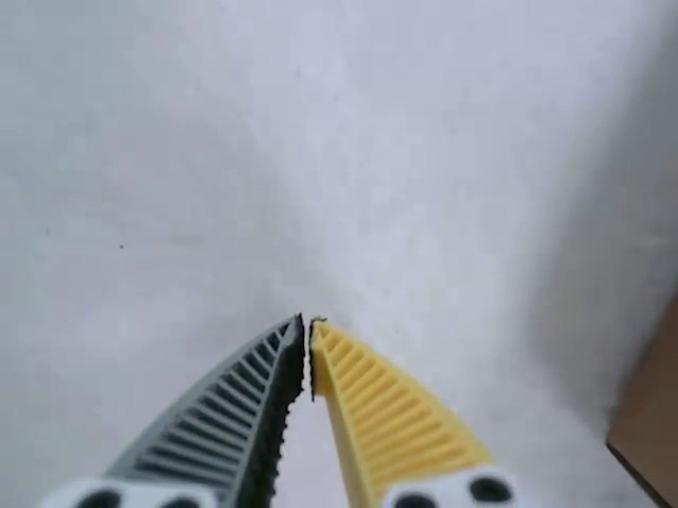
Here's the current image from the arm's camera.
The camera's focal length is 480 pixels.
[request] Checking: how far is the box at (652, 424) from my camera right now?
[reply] 5.0 in
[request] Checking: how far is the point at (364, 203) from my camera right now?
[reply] 5.0 in
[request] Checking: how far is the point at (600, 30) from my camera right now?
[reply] 4.6 in
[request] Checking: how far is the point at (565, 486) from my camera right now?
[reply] 5.5 in
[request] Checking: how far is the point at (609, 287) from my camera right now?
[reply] 5.1 in
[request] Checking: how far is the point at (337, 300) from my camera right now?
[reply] 5.1 in
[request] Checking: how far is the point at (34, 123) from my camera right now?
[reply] 4.9 in
